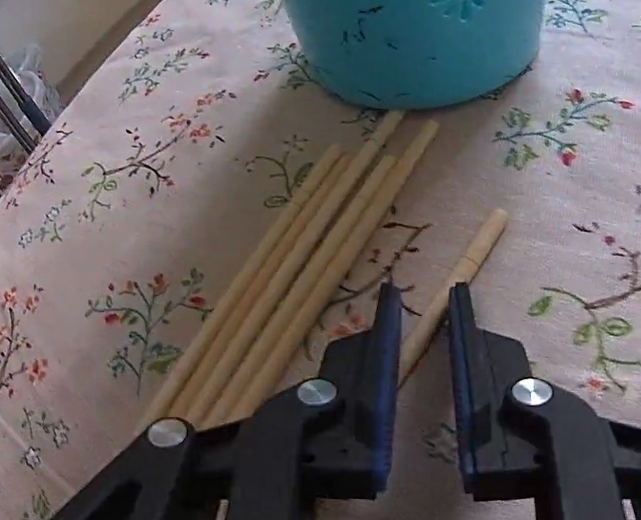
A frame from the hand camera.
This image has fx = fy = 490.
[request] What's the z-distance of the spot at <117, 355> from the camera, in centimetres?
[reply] 16.0 centimetres
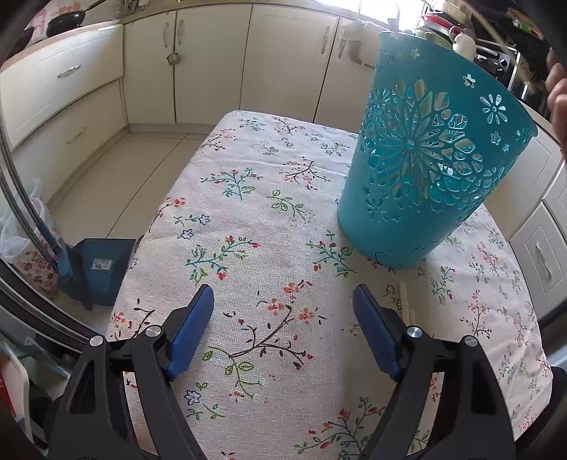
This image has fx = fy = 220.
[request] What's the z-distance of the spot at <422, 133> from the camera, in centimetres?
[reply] 8.5 centimetres
